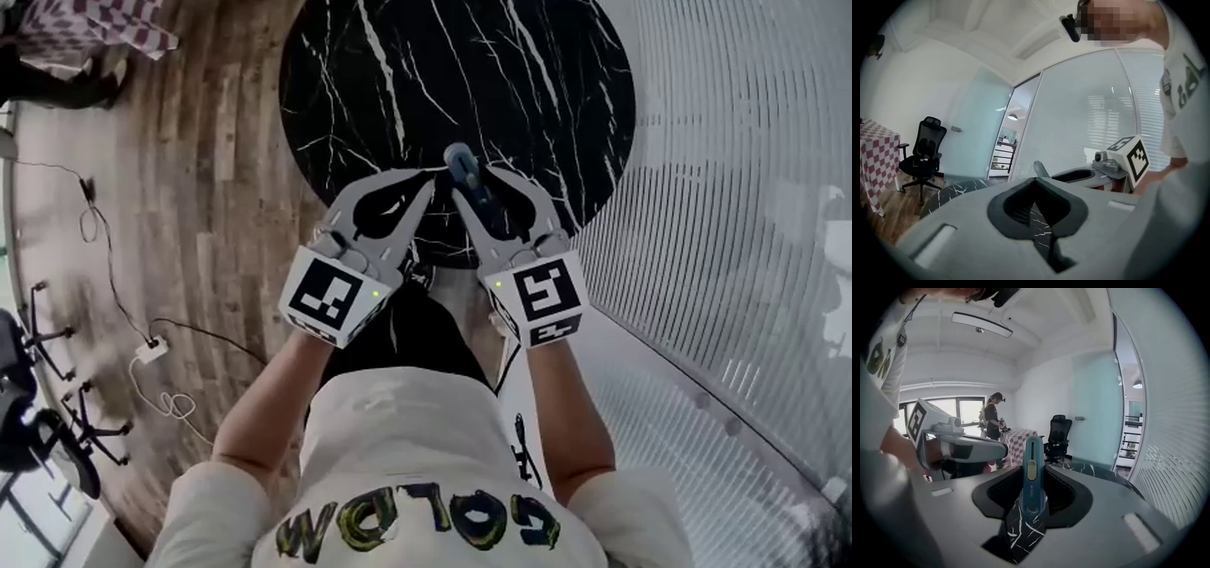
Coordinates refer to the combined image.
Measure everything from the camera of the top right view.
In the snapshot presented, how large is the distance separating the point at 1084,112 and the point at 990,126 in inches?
65.94

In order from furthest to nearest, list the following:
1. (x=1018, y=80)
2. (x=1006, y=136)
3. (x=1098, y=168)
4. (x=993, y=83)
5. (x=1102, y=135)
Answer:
1. (x=1006, y=136)
2. (x=1018, y=80)
3. (x=993, y=83)
4. (x=1102, y=135)
5. (x=1098, y=168)

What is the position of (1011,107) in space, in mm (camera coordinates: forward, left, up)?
(2239, 682, 907)

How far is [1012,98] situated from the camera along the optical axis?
210.5 cm

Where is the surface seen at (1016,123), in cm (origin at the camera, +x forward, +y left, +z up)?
(242.2, 54.8, 45.4)

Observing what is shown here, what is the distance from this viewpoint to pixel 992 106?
1.57 m

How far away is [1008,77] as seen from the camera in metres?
1.75

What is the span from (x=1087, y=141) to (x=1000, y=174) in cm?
238.2

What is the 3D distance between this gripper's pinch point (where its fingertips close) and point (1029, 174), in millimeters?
811

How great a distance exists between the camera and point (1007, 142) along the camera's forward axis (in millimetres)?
2195

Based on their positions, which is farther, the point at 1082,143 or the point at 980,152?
the point at 980,152

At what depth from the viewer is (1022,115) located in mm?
2478

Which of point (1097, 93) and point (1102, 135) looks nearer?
point (1102, 135)

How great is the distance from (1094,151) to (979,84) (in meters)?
2.08

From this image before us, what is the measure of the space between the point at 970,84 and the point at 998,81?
0.62m

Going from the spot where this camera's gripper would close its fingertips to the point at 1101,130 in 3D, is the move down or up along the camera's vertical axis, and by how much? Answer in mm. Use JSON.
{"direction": "up", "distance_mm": 113}

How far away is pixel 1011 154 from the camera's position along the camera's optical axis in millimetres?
2323

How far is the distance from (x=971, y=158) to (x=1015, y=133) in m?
1.35

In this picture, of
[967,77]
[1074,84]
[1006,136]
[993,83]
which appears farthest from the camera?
[1006,136]

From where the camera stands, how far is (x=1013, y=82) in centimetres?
187.6

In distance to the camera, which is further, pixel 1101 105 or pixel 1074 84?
pixel 1074 84

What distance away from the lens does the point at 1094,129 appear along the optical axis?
0.55m

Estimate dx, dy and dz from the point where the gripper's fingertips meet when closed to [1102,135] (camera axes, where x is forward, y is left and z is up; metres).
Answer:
(0.399, -0.483, 0.080)

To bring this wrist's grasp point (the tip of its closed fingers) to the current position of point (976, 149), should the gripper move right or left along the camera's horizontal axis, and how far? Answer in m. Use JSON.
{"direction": "left", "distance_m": 1.187}

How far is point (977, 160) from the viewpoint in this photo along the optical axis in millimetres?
1492

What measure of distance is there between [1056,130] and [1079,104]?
329 mm

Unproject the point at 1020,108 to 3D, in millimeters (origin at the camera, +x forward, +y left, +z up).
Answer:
(2419, 459, 932)
